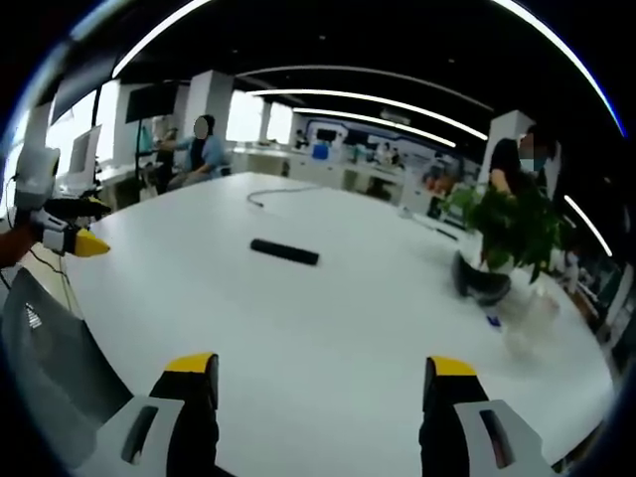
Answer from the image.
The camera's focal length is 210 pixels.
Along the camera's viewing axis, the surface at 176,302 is 267 mm out.
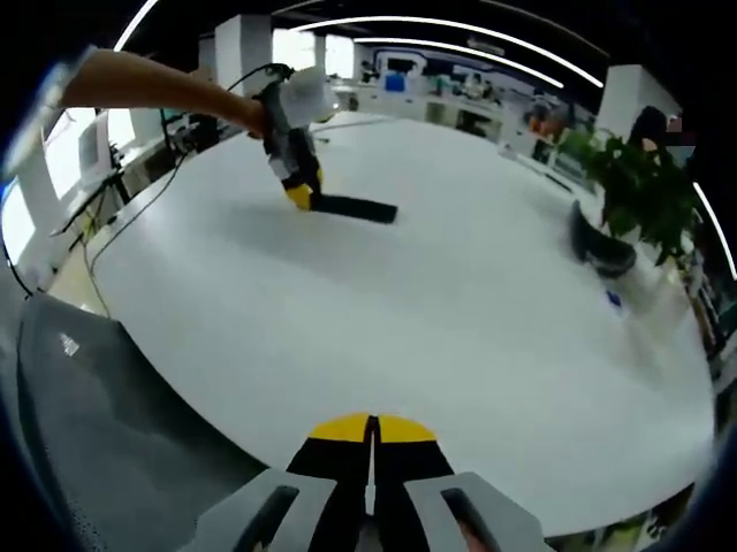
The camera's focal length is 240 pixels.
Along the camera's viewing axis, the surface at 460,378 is 199 mm out.
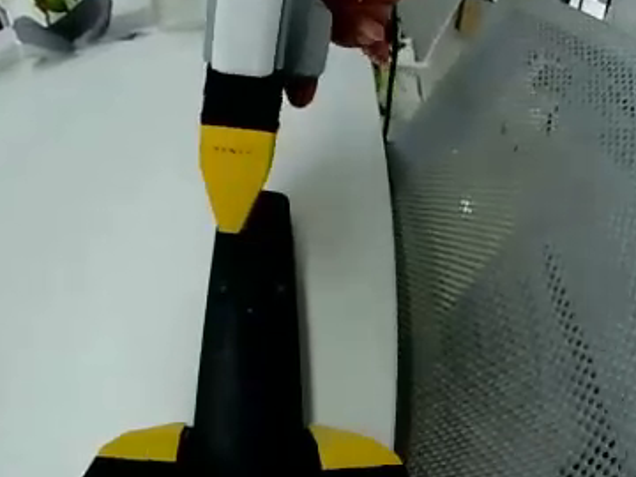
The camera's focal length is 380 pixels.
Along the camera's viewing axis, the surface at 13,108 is 291 mm out.
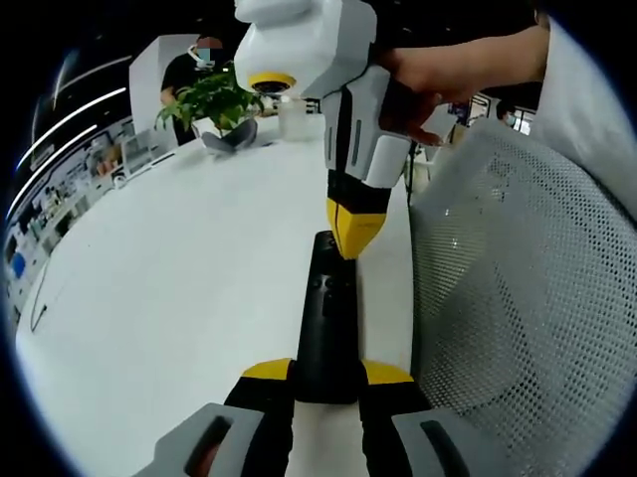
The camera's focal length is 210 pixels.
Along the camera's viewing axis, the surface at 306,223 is 239 mm out.
